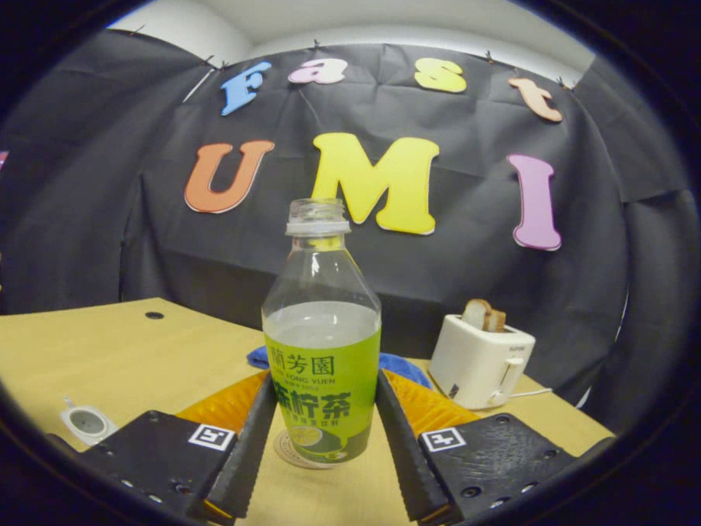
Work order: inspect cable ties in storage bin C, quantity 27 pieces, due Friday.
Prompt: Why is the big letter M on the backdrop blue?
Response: The big letter M is actually yellow, not blue.

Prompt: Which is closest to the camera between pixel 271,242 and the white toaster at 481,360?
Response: the white toaster at 481,360

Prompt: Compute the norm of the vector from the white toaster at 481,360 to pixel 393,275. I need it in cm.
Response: 31.1cm

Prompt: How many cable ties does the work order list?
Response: 27 pieces

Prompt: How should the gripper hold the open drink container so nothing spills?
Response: Keep it upright and grip gently.

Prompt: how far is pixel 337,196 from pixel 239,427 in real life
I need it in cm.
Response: 61.9cm

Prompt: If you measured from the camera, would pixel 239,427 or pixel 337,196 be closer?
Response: pixel 239,427

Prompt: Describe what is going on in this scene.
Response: A gripper with two dark jaws is positioned around a clear plastic bottle with a green label on a light wooden table. A white toaster with bread sits to the right, and some blue material lies behind the bottle. Colorful letters spelling "Fast UMI" hang on a black cloth backdrop.

